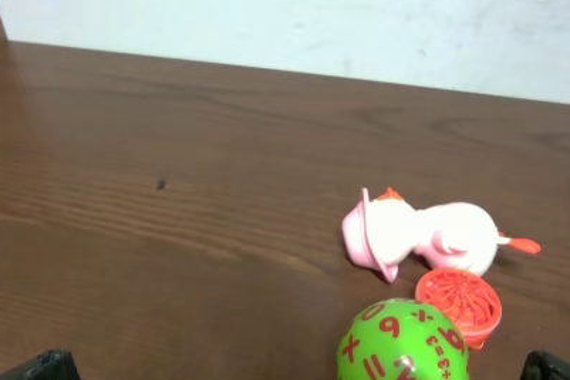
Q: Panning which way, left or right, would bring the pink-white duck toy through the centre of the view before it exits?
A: right
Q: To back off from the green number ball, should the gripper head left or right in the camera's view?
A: left
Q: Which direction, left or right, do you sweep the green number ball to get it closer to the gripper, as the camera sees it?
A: left
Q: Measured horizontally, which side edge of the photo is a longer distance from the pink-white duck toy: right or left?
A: left
